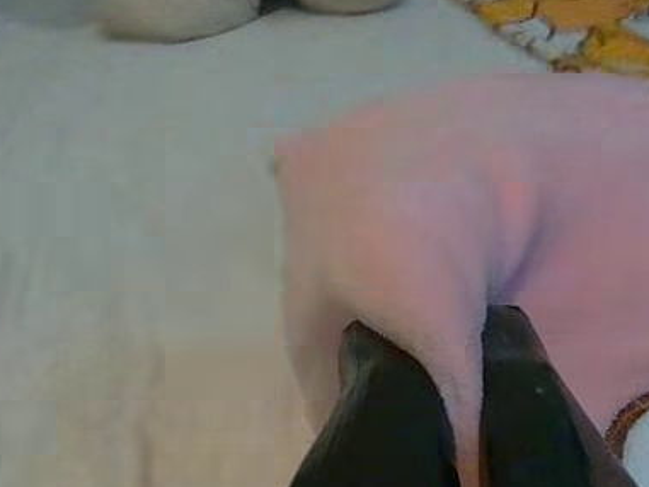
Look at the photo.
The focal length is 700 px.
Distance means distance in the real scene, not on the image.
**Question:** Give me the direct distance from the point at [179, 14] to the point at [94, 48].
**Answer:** That's roughly 0.125 m.

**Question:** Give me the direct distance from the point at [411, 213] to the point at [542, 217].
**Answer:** That's roughly 0.033 m.

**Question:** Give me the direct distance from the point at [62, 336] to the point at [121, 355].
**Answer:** That's roughly 0.050 m.

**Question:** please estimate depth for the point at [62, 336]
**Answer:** It's roughly 0.473 m from the lens.

